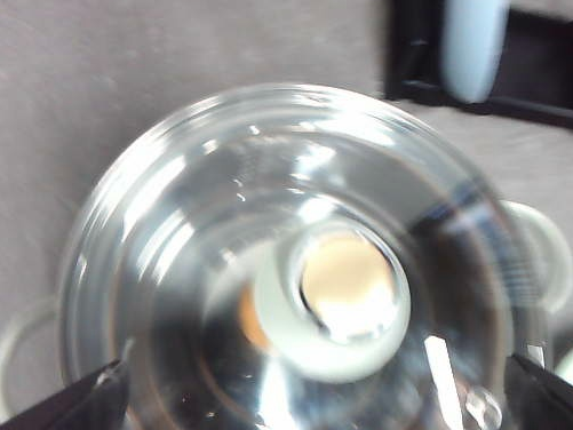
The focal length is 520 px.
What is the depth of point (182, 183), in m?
0.28
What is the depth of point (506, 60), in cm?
49.1
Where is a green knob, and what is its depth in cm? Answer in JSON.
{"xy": [343, 287], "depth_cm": 20.8}
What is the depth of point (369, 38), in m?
0.48
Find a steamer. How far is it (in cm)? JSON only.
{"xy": [288, 304], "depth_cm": 21.1}
